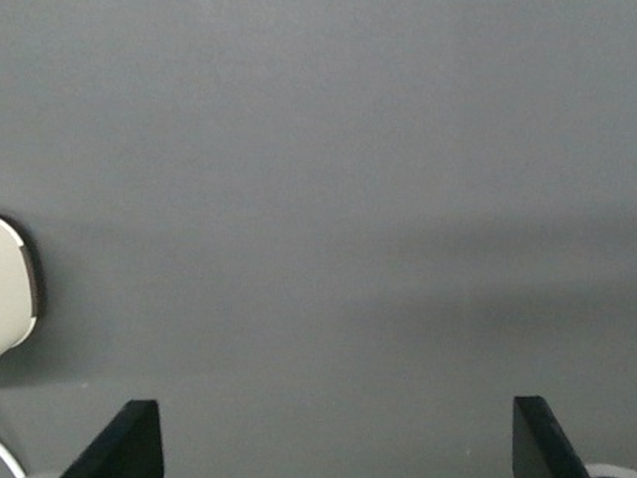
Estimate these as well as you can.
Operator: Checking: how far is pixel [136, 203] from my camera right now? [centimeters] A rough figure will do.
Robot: 57
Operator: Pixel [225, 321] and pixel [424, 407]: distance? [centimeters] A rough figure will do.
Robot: 21
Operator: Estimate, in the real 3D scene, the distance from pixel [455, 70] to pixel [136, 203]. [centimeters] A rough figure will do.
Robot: 31
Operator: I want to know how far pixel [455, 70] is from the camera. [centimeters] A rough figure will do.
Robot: 51
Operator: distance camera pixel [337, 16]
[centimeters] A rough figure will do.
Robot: 51
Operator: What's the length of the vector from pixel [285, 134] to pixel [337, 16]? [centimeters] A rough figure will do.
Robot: 11
